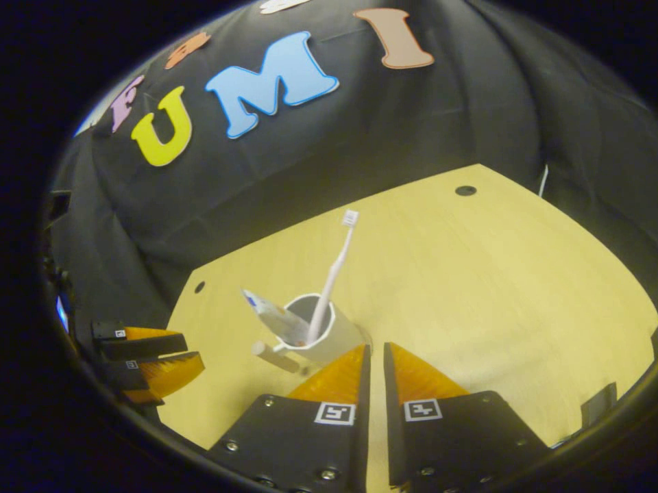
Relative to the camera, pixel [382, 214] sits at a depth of 533 millimetres.
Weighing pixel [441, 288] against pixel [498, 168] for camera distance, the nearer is pixel [441, 288].
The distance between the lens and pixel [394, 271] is 355 millimetres.
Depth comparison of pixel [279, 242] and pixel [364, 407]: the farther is pixel [279, 242].
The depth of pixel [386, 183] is 628 millimetres.
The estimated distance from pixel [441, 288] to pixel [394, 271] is 92 millimetres.
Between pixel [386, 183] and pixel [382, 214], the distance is 159 millimetres.
